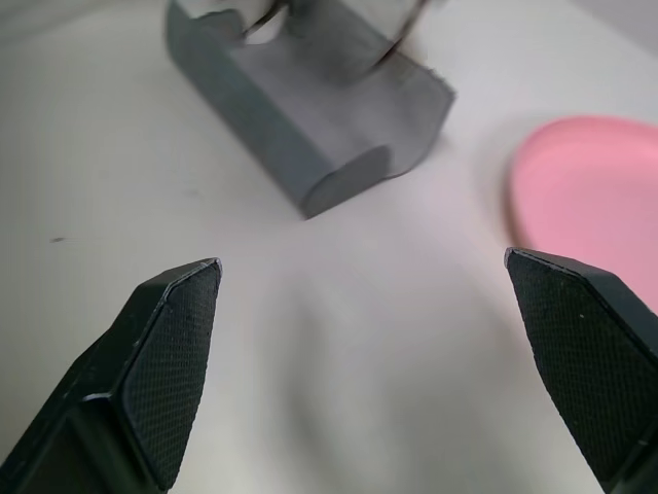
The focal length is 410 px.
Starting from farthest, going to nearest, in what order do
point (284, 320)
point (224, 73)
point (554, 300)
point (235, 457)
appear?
point (224, 73) > point (284, 320) > point (235, 457) > point (554, 300)

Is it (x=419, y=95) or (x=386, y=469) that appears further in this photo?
(x=419, y=95)

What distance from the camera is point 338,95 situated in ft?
0.88

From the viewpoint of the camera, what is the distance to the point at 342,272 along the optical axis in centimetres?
19.4

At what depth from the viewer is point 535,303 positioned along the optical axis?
0.09 meters

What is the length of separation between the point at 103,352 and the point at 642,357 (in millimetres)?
81

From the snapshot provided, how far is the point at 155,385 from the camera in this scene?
0.213 feet

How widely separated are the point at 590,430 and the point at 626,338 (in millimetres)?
20

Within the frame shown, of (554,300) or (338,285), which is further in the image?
(338,285)

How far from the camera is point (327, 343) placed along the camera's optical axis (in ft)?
0.56

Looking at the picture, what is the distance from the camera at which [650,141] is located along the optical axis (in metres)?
0.28

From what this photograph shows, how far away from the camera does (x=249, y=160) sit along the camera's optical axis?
231mm

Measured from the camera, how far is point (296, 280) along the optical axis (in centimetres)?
18.7

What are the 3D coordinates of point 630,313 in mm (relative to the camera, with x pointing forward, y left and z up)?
(65, -50, -11)

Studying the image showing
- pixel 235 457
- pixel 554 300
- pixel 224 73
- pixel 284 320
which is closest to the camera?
pixel 554 300

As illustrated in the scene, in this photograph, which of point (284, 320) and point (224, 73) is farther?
point (224, 73)

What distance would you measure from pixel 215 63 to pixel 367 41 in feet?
0.30

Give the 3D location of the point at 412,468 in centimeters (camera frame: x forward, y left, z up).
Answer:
(14.5, -3.2, -8.0)

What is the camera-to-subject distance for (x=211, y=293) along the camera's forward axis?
9.5 centimetres

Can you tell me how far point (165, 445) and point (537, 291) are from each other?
79mm

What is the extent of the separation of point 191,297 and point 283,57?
0.25 meters

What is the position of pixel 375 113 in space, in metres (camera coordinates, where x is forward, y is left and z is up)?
(0.269, -0.034, 0.088)

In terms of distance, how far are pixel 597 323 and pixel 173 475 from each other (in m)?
0.08
